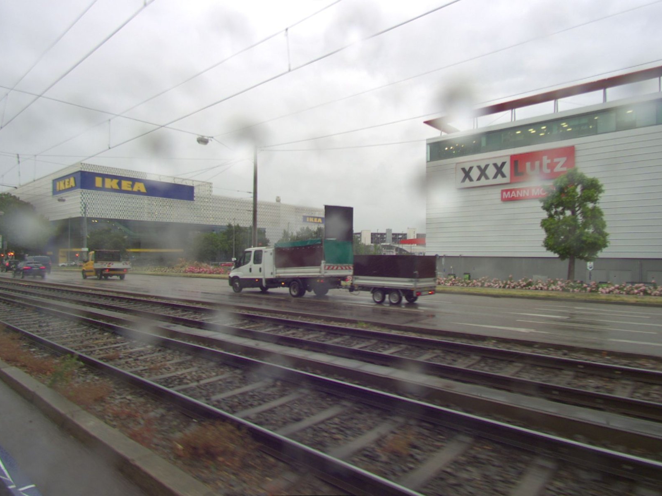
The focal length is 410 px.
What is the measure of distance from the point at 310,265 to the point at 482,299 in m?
6.98

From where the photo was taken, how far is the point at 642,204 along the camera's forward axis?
55.9 meters

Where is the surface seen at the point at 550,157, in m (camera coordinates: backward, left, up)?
(-62.87, -32.87, 13.19)

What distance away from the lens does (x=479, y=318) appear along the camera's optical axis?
1071cm

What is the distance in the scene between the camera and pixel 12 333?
817cm

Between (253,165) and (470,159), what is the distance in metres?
46.8

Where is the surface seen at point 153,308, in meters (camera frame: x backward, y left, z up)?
(-13.38, 5.82, -1.92)

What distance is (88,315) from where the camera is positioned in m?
11.4

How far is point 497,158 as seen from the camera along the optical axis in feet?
223

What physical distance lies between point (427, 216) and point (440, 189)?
17.4 feet

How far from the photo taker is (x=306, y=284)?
17233 mm

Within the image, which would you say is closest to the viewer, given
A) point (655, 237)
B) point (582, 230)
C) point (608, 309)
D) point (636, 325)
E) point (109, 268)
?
point (636, 325)

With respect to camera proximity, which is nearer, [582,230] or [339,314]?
[339,314]

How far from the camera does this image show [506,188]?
6708 cm

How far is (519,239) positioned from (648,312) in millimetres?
57622

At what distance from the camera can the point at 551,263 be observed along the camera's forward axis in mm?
63236

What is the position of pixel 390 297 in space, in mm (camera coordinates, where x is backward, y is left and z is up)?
(-14826, -2138, -1738)

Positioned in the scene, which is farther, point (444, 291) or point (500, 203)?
point (500, 203)

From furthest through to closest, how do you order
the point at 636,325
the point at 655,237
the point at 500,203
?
the point at 500,203 → the point at 655,237 → the point at 636,325

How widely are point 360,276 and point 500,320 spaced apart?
696 centimetres

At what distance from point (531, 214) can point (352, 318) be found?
57.0 metres

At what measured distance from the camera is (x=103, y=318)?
10850 millimetres
